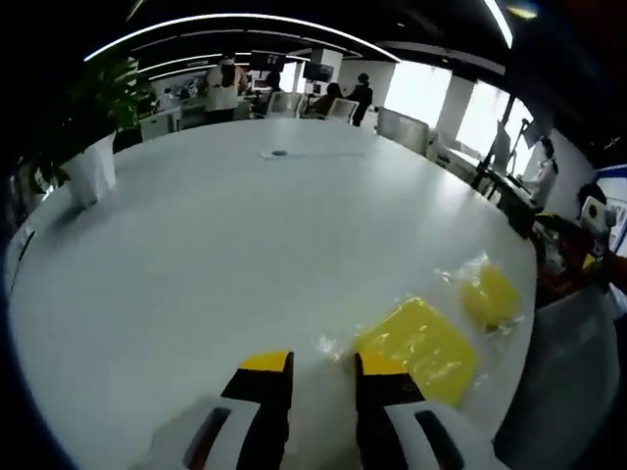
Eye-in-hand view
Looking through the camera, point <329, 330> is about 16 centimetres away.
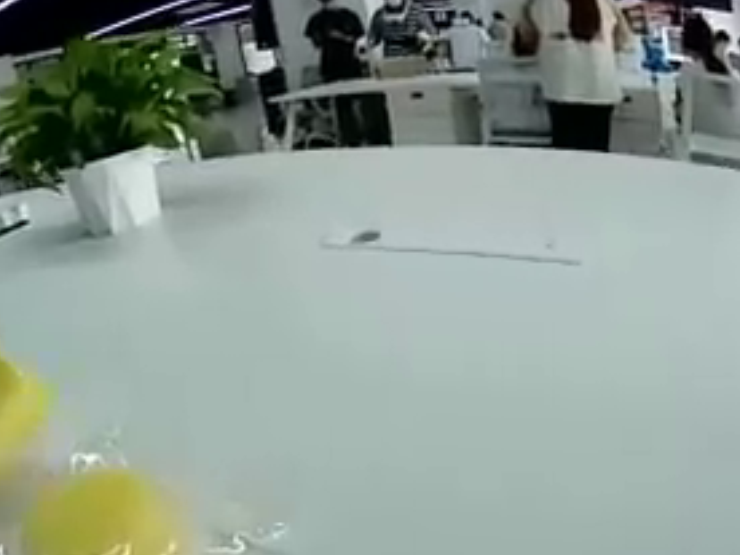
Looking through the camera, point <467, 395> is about 36 centimetres away.
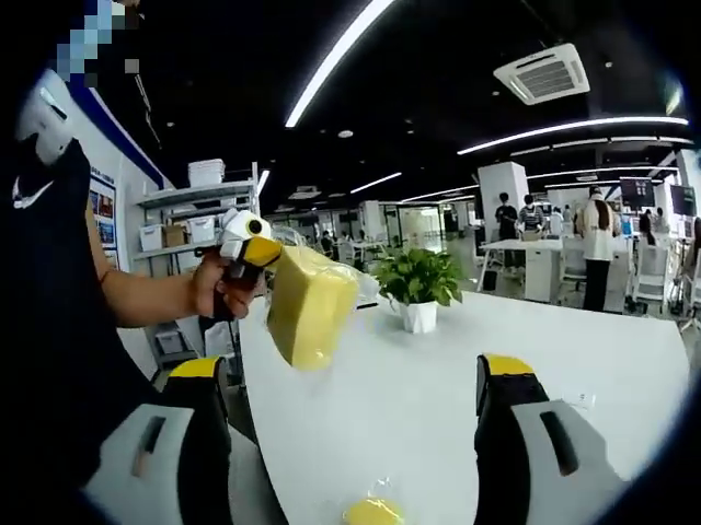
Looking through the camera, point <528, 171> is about 456 centimetres away.
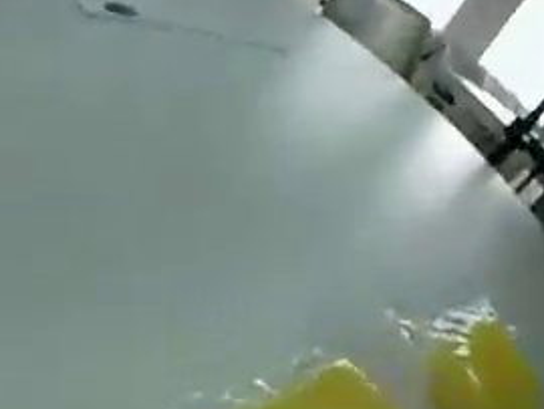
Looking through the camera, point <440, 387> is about 22 centimetres away.
